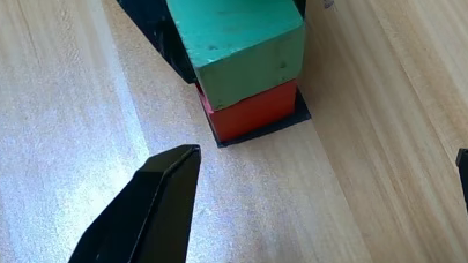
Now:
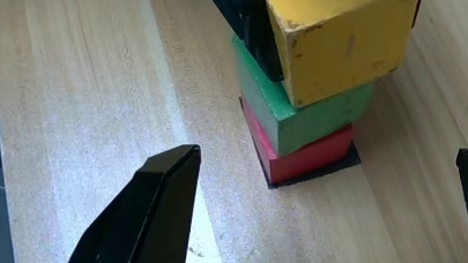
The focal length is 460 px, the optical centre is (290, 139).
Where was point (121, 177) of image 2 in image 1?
[64, 142]
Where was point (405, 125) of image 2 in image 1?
[354, 78]
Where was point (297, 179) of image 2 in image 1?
[246, 137]
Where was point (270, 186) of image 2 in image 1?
[220, 145]
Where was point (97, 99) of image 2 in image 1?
[35, 64]
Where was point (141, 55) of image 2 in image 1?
[80, 17]
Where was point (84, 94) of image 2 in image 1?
[21, 59]
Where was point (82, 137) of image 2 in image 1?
[21, 104]
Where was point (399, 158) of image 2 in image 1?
[349, 111]
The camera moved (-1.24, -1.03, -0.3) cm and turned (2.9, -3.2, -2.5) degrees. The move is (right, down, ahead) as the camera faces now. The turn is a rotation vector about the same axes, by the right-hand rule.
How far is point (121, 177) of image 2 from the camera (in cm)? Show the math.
Match in image 1: (64, 142)
Lens distortion: small
Without the rotation = (64, 142) rotated by (-2.9, 3.2, 2.5) degrees = (94, 156)
Parallax in x = 94 - 121 = -27 px
Pixels from centre = 94 - 290 = -196 px
Depth = (focal length * move right - pixels from centre * move ahead) / parallax = (460 * (-1.24) - (-196) * (-0.3)) / (-27) = (-570.4 - 58.8) / (-27) = -629.2 / (-27) = 23.3 cm
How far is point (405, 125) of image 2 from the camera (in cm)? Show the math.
Match in image 1: (354, 78)
Lens distortion: small
Without the rotation = (354, 78) rotated by (-2.9, 3.2, 2.5) degrees = (382, 105)
Parallax in x = 382 - 405 = -23 px
Pixels from centre = 382 - 290 = 92 px
Depth = (focal length * move right - pixels from centre * move ahead) / parallax = (460 * (-1.24) - 92 * (-0.3)) / (-23) = (-570.4 - (-27.6)) / (-23) = -542.8 / (-23) = 23.6 cm
